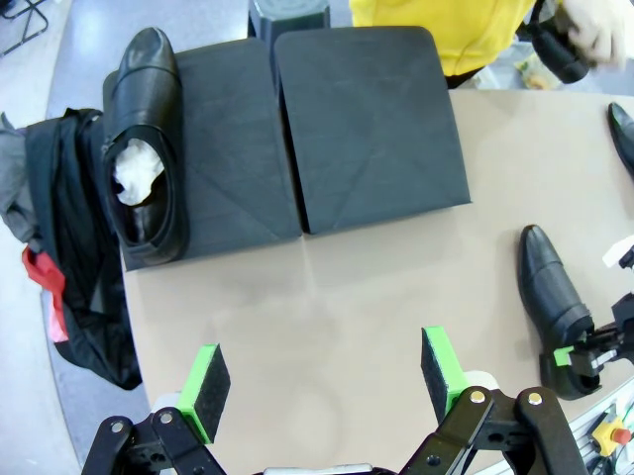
measured depth of the spot at pixel (414, 367):
0.453 metres
the spot at pixel (228, 97) to the spot at pixel (69, 201) dist:
0.533 metres
camera-to-spot at pixel (510, 74) distance:
1.701 metres
3D distance between the spot at pixel (345, 410) and the spot at pixel (510, 74):
2.032 metres
nearer of the spot at pixel (345, 410) and the spot at pixel (69, 201):
The spot at pixel (345, 410)
the spot at pixel (370, 356) depth from viewpoint:
0.451 metres
the spot at pixel (228, 97) vs the spot at pixel (385, 271) nearer:
The spot at pixel (228, 97)
